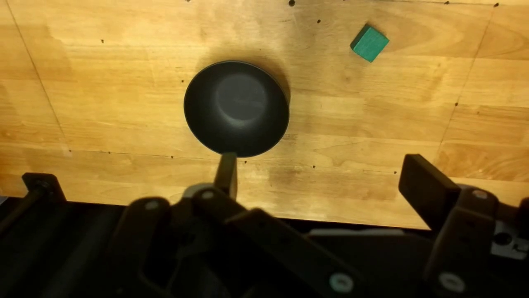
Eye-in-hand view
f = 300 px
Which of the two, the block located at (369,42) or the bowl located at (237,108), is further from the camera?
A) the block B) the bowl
B) the bowl
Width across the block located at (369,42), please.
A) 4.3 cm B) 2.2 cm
A) 4.3 cm
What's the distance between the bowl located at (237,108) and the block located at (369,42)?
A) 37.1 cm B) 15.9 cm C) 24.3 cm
C) 24.3 cm
